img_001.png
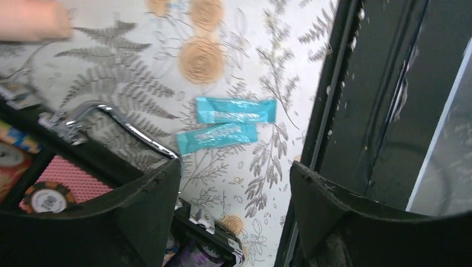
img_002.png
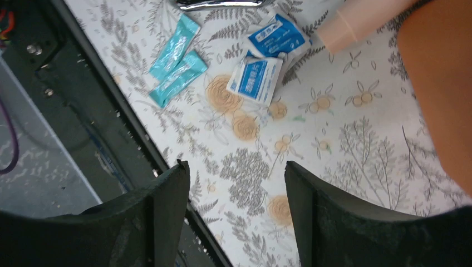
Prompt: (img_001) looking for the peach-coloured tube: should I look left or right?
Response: Left

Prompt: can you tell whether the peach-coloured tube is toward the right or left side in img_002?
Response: Right

